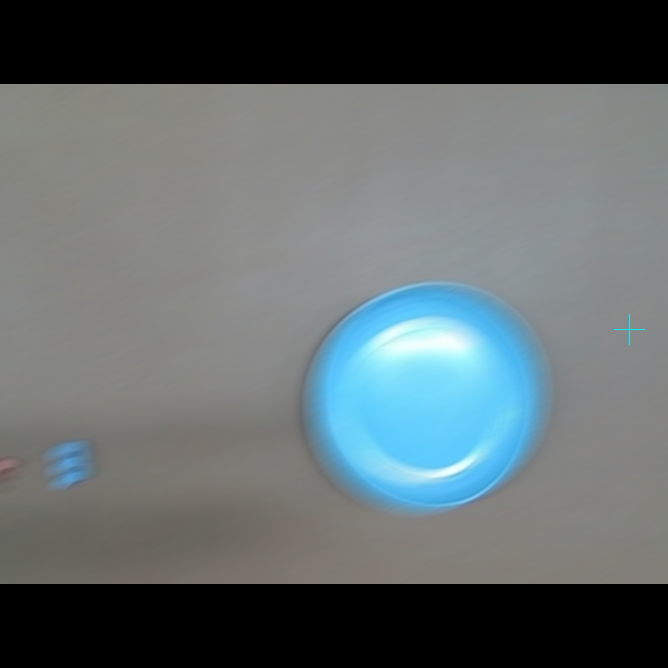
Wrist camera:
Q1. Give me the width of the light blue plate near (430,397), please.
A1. 198 mm

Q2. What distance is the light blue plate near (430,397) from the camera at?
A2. 611 mm

